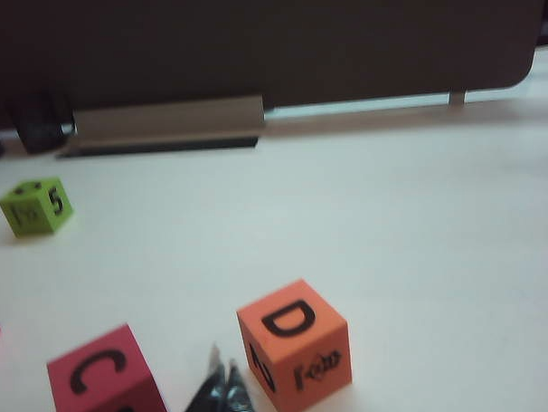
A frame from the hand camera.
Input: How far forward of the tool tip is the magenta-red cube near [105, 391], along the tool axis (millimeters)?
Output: About 78 millimeters, forward only.
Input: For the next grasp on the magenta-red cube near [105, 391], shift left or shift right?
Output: Left!
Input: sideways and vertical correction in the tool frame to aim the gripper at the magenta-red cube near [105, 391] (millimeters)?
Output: It's 79 millimeters left and 117 millimeters down in the gripper's frame.
